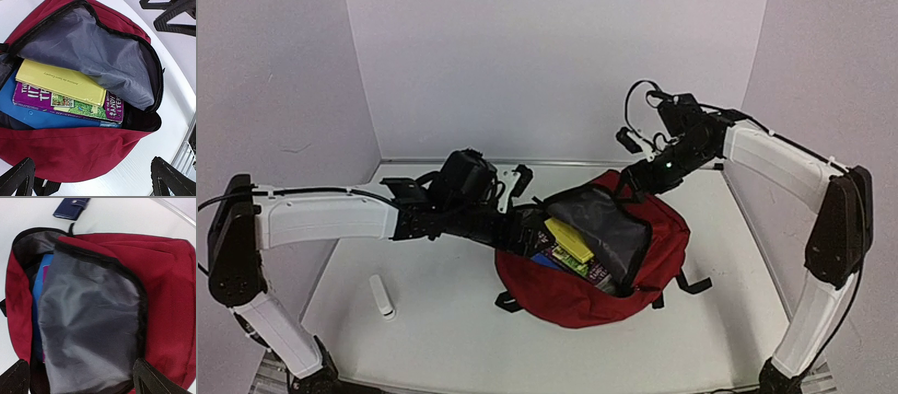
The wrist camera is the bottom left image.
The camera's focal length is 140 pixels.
[request] What is the depth value of the navy snap pouch seen at (71, 207), in m? Answer in a sentence.
[reply] The picture puts the navy snap pouch seen at (71, 207) at a depth of 0.324 metres.
[request] Say the depth of the surface at (32, 284). Use m. Answer in a sentence.
[reply] The distance from the camera to the surface at (32, 284) is 0.296 metres.
[request] how far away is the surface at (173, 230) from the camera in this shot
Use m. Answer in a sentence.
[reply] Measured from the camera, the surface at (173, 230) is 0.301 metres away.
[request] Guess how far the surface at (41, 206) is from the lens. Use m. Answer in a sentence.
[reply] The camera is separated from the surface at (41, 206) by 0.364 metres.
[request] Pick the farther one: the surface at (76, 230) or the surface at (135, 303). Answer in a sentence.
[reply] Measured from the camera, the farther of the surface at (76, 230) and the surface at (135, 303) is the surface at (76, 230).
[request] Depth of the surface at (103, 318) from the viewer, in m? Answer in a sentence.
[reply] The estimated depth of the surface at (103, 318) from the camera is 0.188 metres.
[request] Work out how far the surface at (44, 257) is from the camera's viewpoint. Use m. Answer in a sentence.
[reply] The distance from the camera to the surface at (44, 257) is 0.305 metres.
[request] What's the 3D distance the navy snap pouch seen at (71, 207) to the surface at (44, 257), in m? Reply in plain English.
[reply] Straight-line distance, the navy snap pouch seen at (71, 207) to the surface at (44, 257): 0.162 metres.
